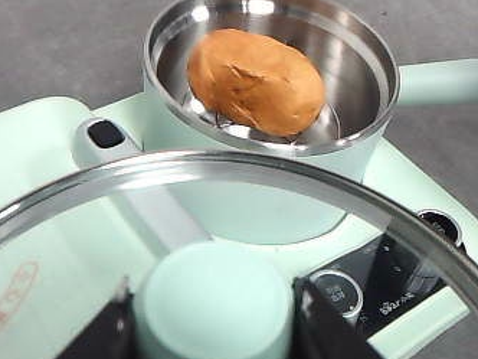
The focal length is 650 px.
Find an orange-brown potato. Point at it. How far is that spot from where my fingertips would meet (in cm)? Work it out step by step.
Where the fingertips would meet: pixel (220, 307), depth ≈ 12.3 cm
Orange-brown potato: pixel (255, 80), depth ≈ 39.4 cm
Ahead = object depth − fingertip depth = 39.4 − 12.3 = 27.1 cm
Right of the fingertips ≈ 2.3 cm
Down from the fingertips ≈ -7.2 cm
Total distance = √(ahead² + right² + down²) = √(27.1² + 2.3² + (-7.2)²) = 28.1 cm
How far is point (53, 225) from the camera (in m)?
0.36
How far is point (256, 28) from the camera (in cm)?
46.0
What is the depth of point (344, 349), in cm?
9.3
